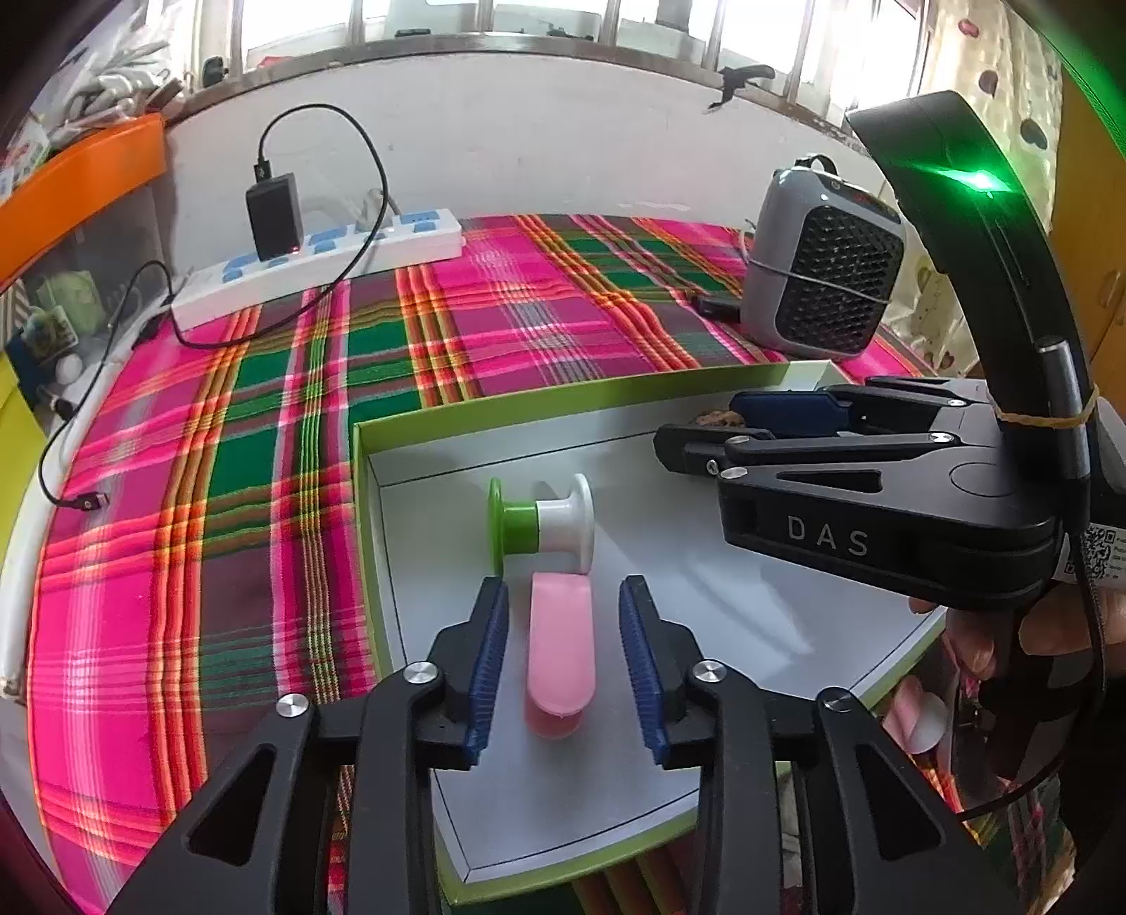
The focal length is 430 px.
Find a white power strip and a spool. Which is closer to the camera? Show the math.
White power strip: pixel (428, 236), depth ≈ 28.6 cm
Spool: pixel (549, 526), depth ≈ 13.0 cm
Comparison: 13.0 < 28.6
Answer: spool
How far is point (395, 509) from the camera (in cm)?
15.5
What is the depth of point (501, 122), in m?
0.345
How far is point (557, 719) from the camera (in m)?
0.099
